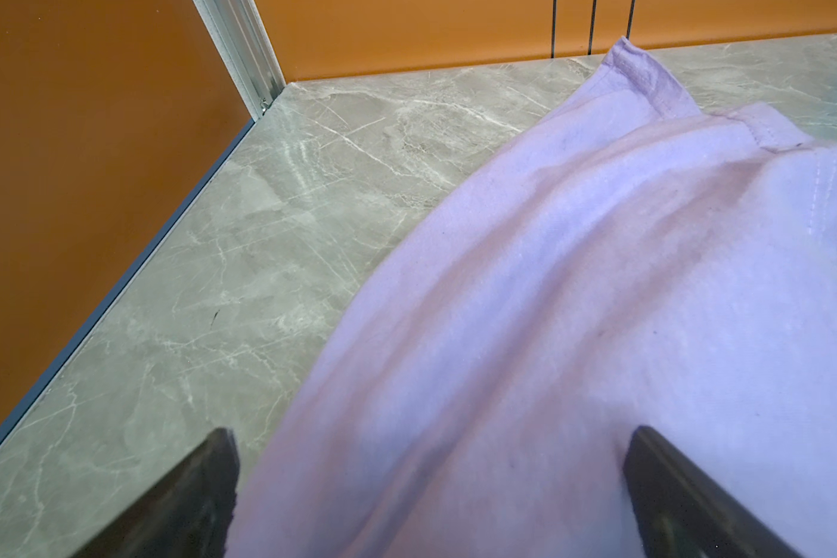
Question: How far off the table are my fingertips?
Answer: The tips are 0.080 metres up.

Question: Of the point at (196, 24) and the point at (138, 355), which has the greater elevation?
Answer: The point at (196, 24) is higher.

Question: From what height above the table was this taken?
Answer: The camera is at 0.180 metres.

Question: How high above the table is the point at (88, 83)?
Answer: It's 0.083 metres up.

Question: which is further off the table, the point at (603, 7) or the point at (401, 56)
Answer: It's the point at (603, 7).

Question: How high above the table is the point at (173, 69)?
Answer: It's 0.054 metres up.

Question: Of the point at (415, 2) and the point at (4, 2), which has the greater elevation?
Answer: It's the point at (4, 2).

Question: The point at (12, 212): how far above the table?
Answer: It's 0.049 metres up.

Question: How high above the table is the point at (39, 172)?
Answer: Its height is 0.057 metres.

